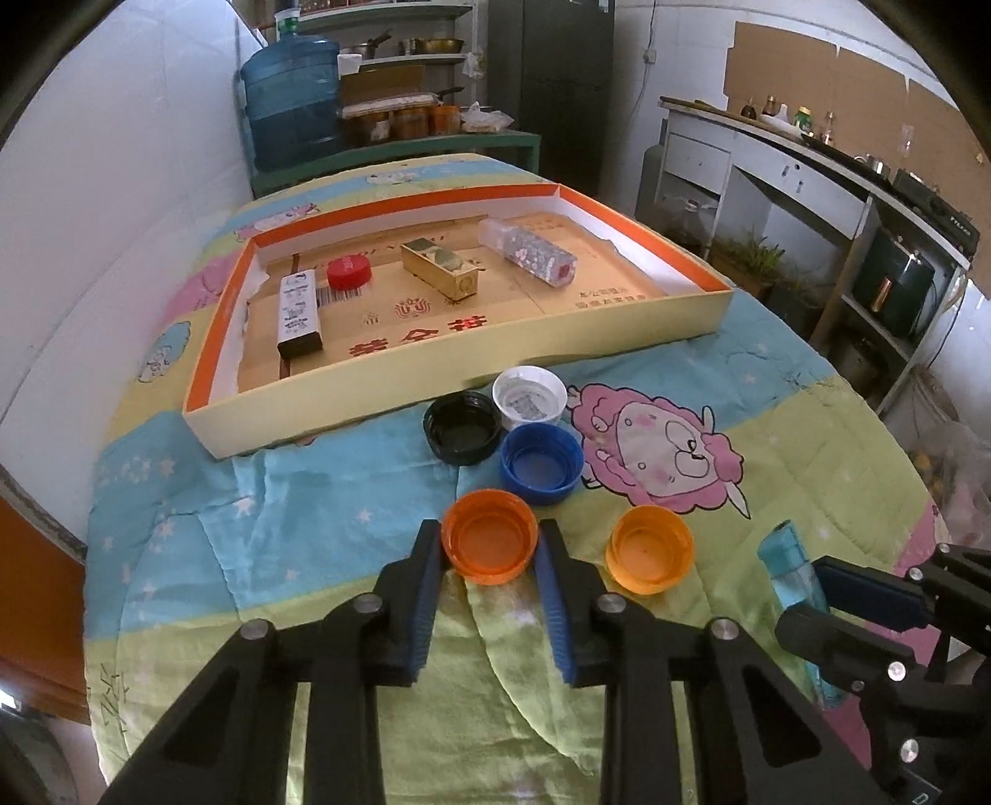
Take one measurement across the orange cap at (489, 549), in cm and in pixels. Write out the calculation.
Real size ≈ 3.1 cm
Opposite edges: (489, 488), (489, 585)
Size in the image = 585 - 488 = 97 px
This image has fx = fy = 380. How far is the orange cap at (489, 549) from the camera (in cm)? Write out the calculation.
Depth = focal length * real size / size in the image = 380 * 3.1 / 97 = 12.1 cm
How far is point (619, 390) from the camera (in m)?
0.17
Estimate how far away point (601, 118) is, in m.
1.58
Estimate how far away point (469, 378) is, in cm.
16.5
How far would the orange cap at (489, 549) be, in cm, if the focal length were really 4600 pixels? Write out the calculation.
Depth = focal length * real size / size in the image = 4600 * 3.1 / 97 = 147.0 cm
